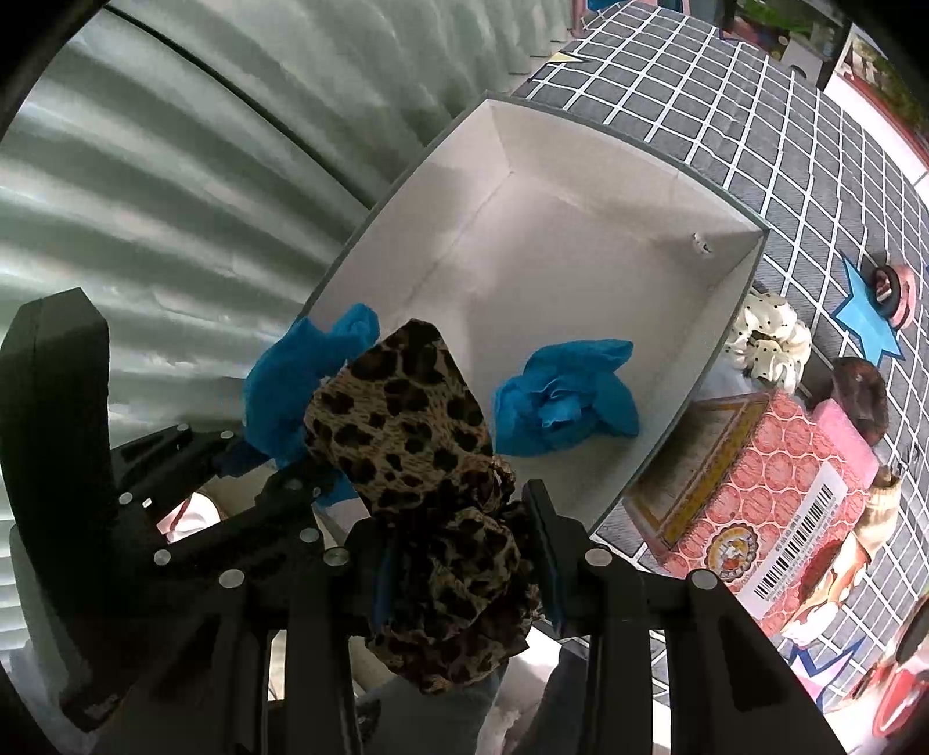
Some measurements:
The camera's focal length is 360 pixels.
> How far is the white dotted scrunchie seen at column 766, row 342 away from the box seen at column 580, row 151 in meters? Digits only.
0.183
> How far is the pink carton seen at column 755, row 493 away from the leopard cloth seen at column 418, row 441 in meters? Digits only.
0.113
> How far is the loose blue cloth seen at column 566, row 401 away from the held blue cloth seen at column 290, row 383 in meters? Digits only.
0.135
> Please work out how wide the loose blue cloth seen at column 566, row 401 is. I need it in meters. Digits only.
0.085
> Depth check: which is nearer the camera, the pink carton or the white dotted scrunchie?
pink carton
